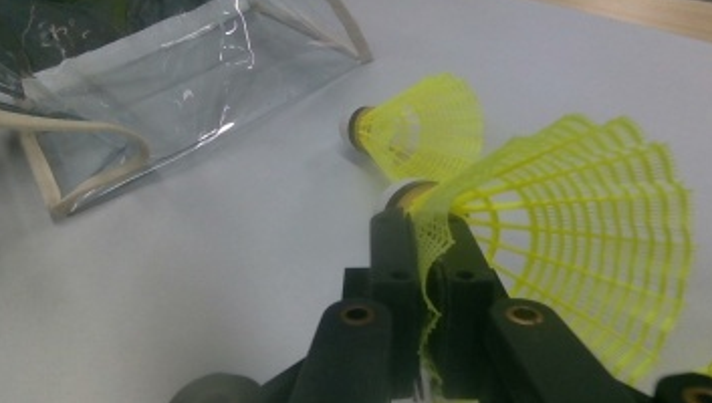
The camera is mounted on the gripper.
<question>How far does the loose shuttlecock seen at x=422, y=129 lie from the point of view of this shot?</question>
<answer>245 mm</answer>
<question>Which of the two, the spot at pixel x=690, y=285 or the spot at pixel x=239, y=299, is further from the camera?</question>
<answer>the spot at pixel x=239, y=299</answer>
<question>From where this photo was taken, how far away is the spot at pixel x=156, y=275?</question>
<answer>233 mm</answer>
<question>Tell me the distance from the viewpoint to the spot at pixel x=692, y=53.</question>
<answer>273 mm</answer>
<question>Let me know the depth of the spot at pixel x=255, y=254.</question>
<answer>229 mm</answer>
